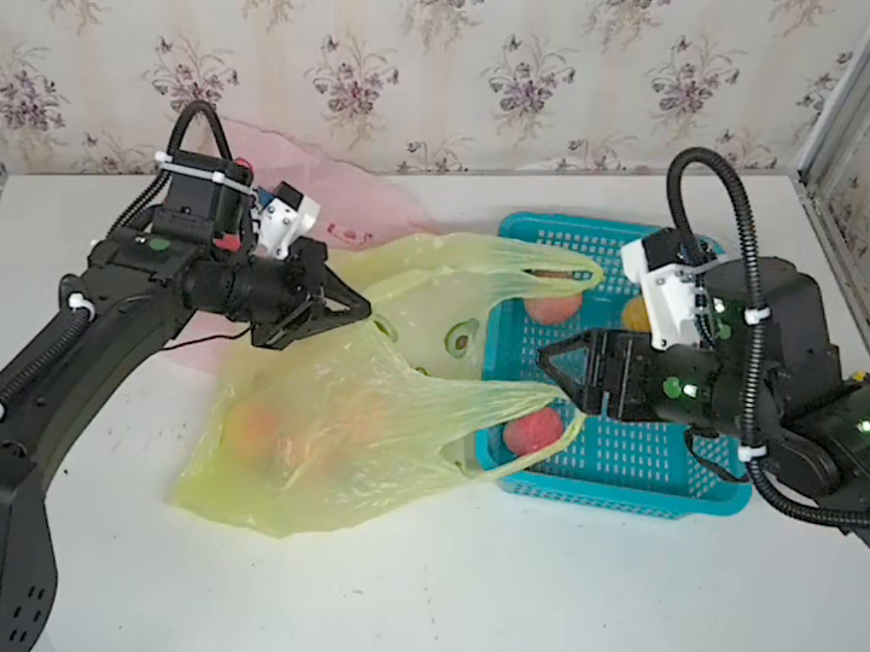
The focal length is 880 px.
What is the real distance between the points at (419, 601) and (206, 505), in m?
0.235
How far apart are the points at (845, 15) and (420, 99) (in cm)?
53.2
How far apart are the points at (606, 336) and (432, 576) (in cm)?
35.5
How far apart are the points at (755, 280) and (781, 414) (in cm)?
8.8
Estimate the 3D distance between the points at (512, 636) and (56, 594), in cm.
47.6
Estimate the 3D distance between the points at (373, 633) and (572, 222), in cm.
50.5
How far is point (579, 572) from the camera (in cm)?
89.5
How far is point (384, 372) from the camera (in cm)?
79.4
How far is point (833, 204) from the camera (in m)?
1.252
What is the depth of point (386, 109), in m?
1.186
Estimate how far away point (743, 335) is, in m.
0.542
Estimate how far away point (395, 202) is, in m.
1.188
